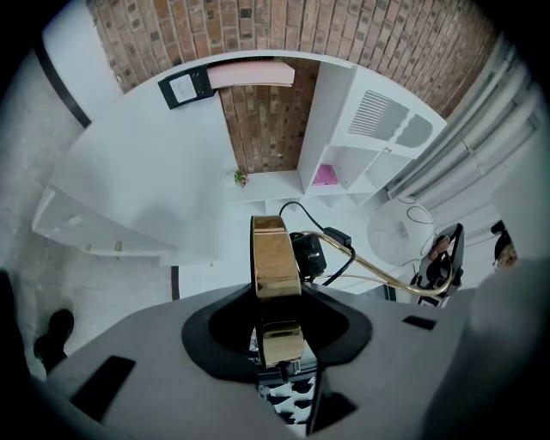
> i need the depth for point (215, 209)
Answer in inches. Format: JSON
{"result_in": 24.5}
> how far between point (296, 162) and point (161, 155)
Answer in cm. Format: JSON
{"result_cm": 92.2}
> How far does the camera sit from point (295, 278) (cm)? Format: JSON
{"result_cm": 8.7}
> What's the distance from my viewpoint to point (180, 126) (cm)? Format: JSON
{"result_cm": 29.8}
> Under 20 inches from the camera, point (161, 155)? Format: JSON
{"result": true}
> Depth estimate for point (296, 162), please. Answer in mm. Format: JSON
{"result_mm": 985}
